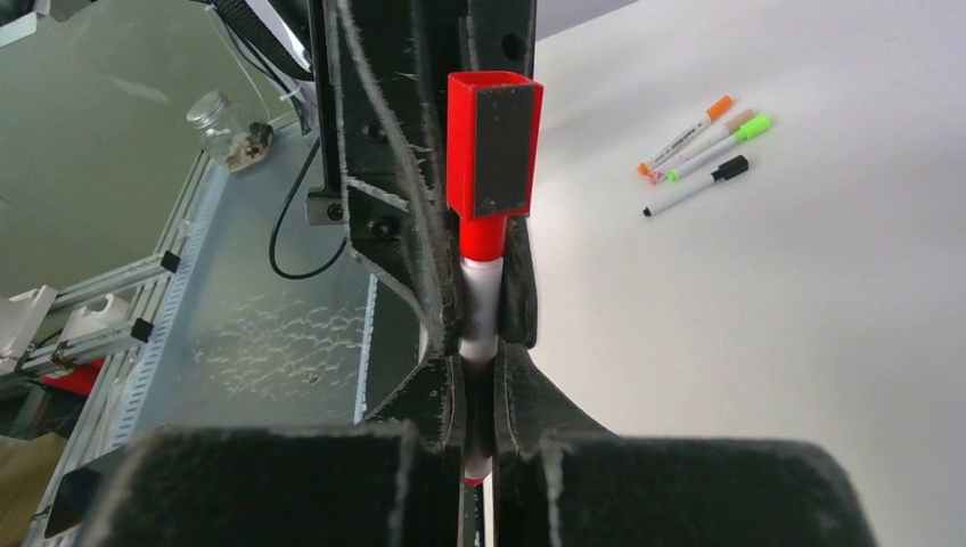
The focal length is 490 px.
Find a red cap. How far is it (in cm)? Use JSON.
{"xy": [494, 97], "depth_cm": 8.4}
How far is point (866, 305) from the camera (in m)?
0.359
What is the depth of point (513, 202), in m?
0.094
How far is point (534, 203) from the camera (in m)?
0.545
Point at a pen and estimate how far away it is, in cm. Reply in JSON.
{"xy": [722, 105], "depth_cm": 50.5}
